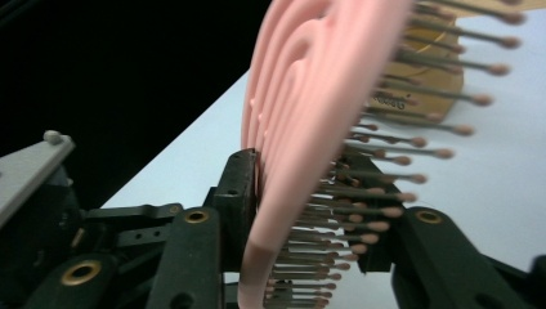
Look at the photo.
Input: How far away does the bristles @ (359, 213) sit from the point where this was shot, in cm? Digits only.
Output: 7.7
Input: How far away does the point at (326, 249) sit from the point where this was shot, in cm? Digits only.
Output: 8.2
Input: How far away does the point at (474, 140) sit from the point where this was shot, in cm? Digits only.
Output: 22.0
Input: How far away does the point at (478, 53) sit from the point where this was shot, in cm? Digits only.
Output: 27.9
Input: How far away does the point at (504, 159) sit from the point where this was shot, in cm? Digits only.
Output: 19.9
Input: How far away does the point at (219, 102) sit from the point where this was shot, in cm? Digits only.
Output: 53.8
